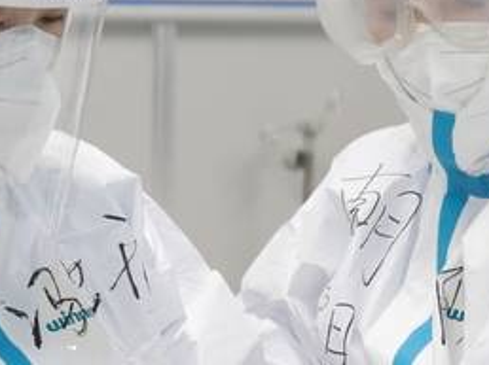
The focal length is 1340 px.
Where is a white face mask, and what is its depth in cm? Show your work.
Pixel: (10, 95)
Edges: (10, 178), (12, 29)
Size in the image = √((12 - 10)² + (178 - 29)²) = 149 px
Physical size ≈ 10.1 cm
Distance from the camera = focal length × physical size / size in the image = 1340 × 10.1 / 149 = 90.8 cm
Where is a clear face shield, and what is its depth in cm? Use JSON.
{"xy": [12, 23], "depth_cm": 89.8}
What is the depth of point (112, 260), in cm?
99.9
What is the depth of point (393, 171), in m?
1.130
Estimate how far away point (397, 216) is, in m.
1.088
